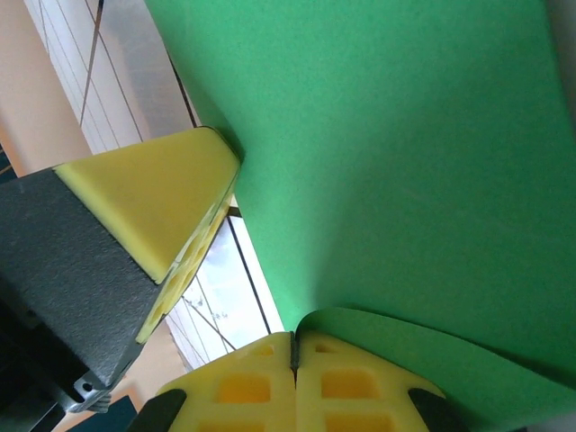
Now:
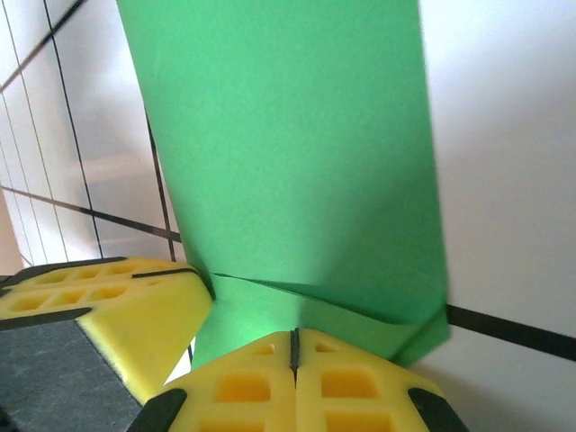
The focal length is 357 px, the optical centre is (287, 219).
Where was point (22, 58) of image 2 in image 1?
[87, 64]
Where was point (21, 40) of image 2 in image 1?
[82, 46]
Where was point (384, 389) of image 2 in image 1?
on the gripper
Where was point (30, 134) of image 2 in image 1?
[110, 135]
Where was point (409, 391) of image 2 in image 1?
on the gripper
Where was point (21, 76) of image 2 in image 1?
[91, 81]
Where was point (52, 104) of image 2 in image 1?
[115, 101]
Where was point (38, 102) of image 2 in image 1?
[106, 102]
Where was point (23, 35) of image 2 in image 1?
[83, 40]
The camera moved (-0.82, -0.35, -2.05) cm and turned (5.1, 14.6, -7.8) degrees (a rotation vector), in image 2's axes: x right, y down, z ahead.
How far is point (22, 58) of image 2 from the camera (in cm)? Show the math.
Match in image 1: (87, 64)
Lens distortion: small
Corrected for the turn = (87, 64) rotated by (-5.1, -14.6, 7.8) degrees = (-16, 39)
Disparity in x = -16 − 22 = -38 px
Pixels from centre = -16 − 287 = -303 px
Depth = (focal length × move right − pixels from centre × move ahead) / disparity = (357 × (-0.82) − (-303) × (-2.05)) / (-38) = (-292.74 − 621.15) / (-38) = -913.89 / (-38) = 24.0 cm
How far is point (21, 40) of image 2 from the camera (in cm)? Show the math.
Match in image 1: (82, 46)
Lens distortion: small
Corrected for the turn = (82, 46) rotated by (-5.1, -14.6, 7.8) degrees = (-18, 18)
Disparity in x = -18 − 21 = -39 px
Pixels from centre = -18 − 287 = -305 px
Depth = (focal length × move right − pixels from centre × move ahead) / disparity = (357 × (-0.82) − (-305) × (-2.05)) / (-39) = (-292.74 − 625.25) / (-39) = -917.99 / (-39) = 23.5 cm
